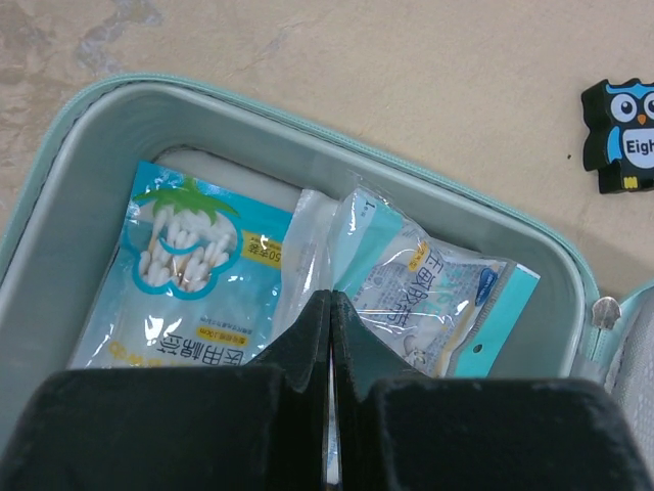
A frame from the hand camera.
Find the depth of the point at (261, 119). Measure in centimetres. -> ~15.2 centimetres
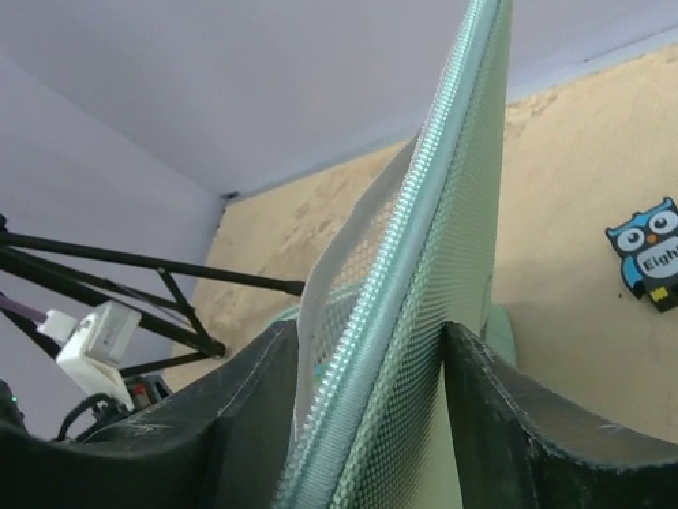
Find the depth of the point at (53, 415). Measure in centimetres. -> ~72.4 centimetres
